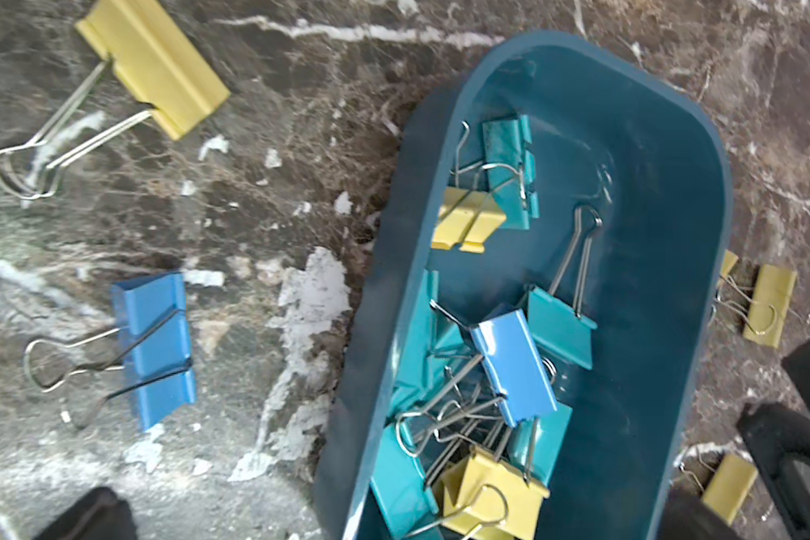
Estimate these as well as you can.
> Is it true that the yellow binder clip at (x=144, y=50) is anywhere but the right half of the image?
Yes.
> If the yellow binder clip at (x=144, y=50) were moved halfway toward the teal clip at (x=506, y=134), would it then be left of the teal clip at (x=506, y=134) in the camera's view?
Yes.
> Measuring the gap starting at the gripper and ending at the teal clip at (x=506, y=134), which direction would the ruler point, from the camera's view, left or right?
Right.
